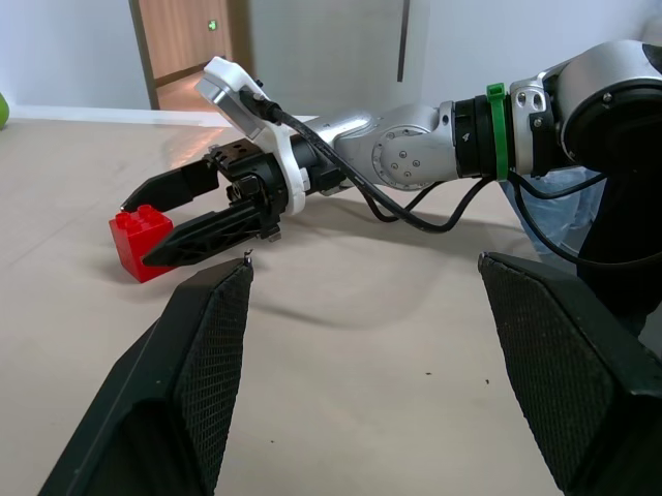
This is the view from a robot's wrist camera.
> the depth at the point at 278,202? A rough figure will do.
Roughly 28 cm
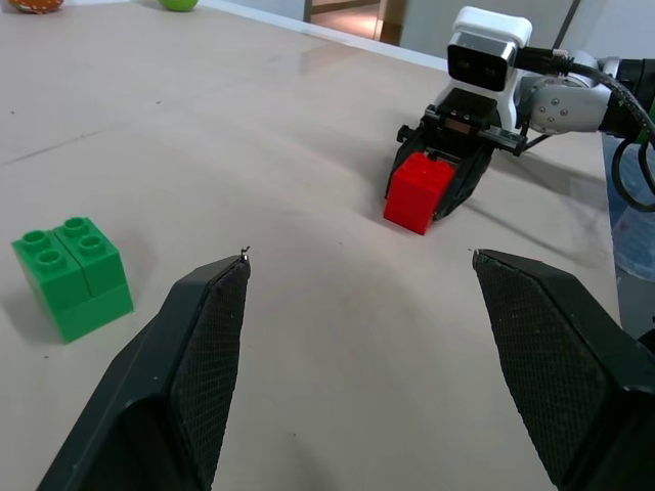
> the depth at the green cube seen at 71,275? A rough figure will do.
Roughly 16 cm
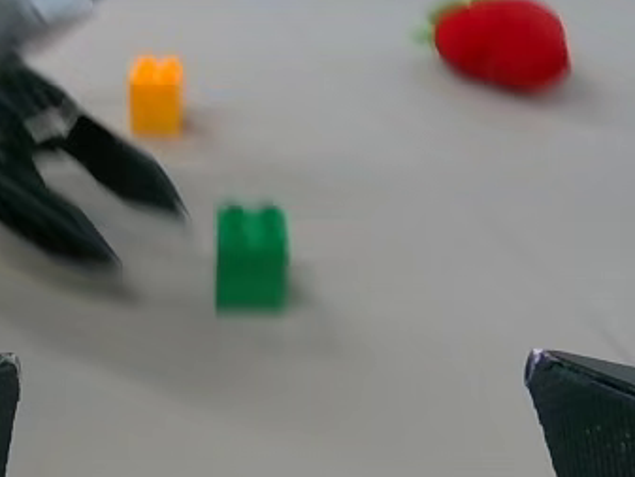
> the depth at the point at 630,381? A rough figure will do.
Roughly 9 cm
